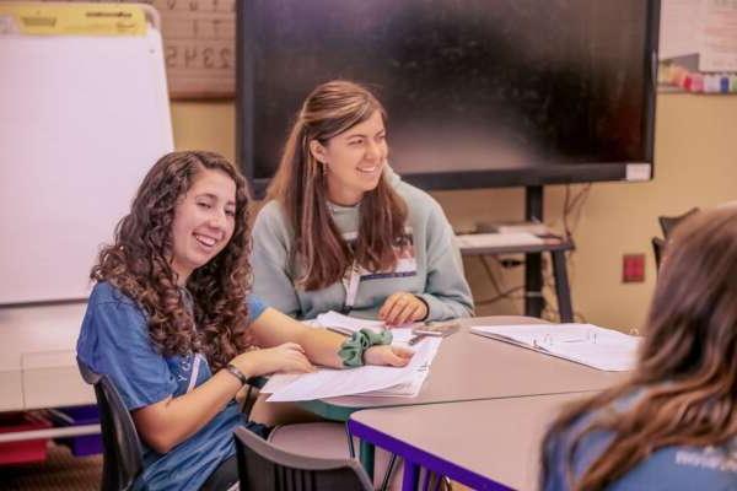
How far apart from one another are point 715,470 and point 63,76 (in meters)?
2.72

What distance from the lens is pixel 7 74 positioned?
332cm

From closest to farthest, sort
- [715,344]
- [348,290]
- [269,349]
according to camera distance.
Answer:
[715,344], [269,349], [348,290]

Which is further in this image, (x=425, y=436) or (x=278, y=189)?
(x=278, y=189)

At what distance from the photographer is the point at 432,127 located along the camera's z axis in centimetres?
404

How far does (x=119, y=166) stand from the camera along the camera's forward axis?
3457mm

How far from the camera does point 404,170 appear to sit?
402 cm

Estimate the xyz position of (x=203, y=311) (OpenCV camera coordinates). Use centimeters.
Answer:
(-32, 13, 219)

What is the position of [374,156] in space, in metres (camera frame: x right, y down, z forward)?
(0.01, -0.22, 2.75)

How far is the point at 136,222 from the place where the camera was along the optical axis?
6.82ft

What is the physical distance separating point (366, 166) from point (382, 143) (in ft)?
0.30

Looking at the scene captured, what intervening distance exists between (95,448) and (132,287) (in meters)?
1.60

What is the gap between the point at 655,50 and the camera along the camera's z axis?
4.28 m

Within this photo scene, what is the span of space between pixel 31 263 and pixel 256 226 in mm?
917

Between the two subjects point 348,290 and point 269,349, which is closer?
point 269,349

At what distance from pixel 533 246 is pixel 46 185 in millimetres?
1705

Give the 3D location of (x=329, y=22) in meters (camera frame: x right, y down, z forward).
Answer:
(-0.13, -0.75, 3.79)

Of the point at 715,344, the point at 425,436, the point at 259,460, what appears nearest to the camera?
the point at 715,344

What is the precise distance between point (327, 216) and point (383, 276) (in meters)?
0.20

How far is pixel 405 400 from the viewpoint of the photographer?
1929 mm

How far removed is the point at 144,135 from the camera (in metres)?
3.49

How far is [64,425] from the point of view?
11.0 ft

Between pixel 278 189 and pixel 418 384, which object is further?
pixel 278 189
